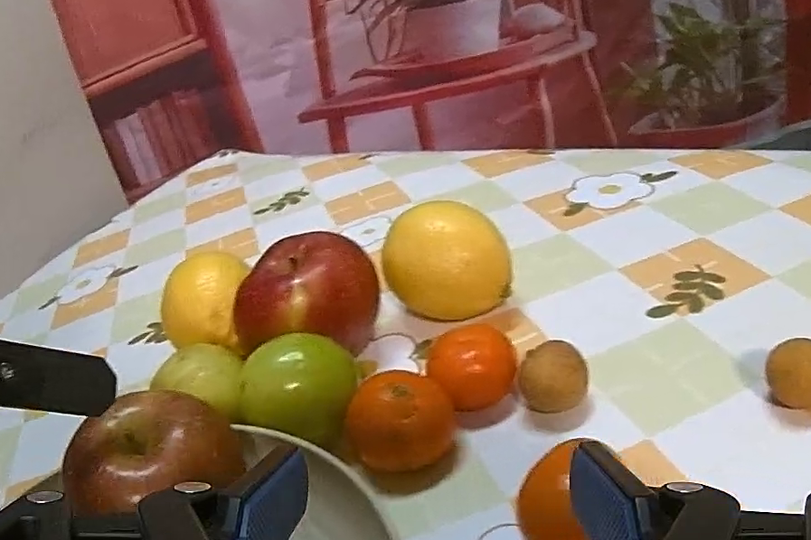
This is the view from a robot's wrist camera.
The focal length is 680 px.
> To blur out the lemon for privacy, which half of the image can stay sharp, right or left?
[a] left [b] right
[b]
> Sweeping your eyes across the image from right to left, which do you reach first, the small brown round fruit at pixel column 551, row 378 or the lemon?
[a] the lemon [b] the small brown round fruit
[b]
> If you stood beside the camera facing the same way as the lens, which side is the small brown round fruit at pixel column 551, row 378 on, right or left?
[a] left [b] right
[b]
